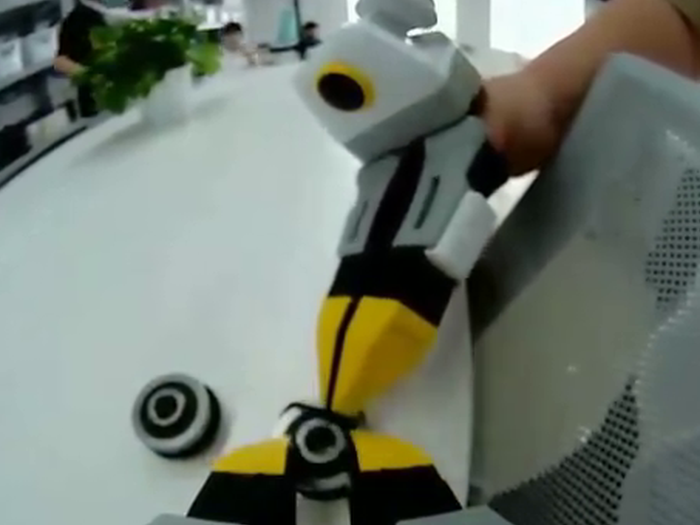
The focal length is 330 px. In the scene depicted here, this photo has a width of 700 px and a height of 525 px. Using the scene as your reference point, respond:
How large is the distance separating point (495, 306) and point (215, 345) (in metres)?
0.188

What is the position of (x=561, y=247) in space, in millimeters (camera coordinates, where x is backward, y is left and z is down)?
(-175, -133, -11)

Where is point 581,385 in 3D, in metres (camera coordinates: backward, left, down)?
(-0.136, -0.128, 0.062)

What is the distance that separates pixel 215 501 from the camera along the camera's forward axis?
6.3 centimetres

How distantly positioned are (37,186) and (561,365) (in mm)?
892

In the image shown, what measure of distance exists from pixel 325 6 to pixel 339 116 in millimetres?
4872

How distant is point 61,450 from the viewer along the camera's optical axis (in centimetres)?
10.9

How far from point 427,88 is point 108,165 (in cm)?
57.7

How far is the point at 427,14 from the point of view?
11.3 cm

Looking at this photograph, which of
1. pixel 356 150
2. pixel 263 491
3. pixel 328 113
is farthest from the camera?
pixel 356 150

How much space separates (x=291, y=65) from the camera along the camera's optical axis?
1.358 m

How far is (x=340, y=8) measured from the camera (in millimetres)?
3580

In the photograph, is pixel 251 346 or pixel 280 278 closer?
pixel 251 346

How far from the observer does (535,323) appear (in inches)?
7.18

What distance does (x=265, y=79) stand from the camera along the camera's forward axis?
1028 millimetres

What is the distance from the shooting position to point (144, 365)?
163 millimetres

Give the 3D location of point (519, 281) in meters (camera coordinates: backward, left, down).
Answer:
(-0.202, -0.116, 0.011)

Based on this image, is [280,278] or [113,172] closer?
[280,278]

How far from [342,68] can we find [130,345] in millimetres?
202

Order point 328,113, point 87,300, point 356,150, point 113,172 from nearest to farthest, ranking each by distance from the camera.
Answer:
point 328,113, point 356,150, point 87,300, point 113,172

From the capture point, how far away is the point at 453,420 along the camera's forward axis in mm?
143

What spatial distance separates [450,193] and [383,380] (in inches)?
2.97

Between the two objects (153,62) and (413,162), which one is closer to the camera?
(413,162)
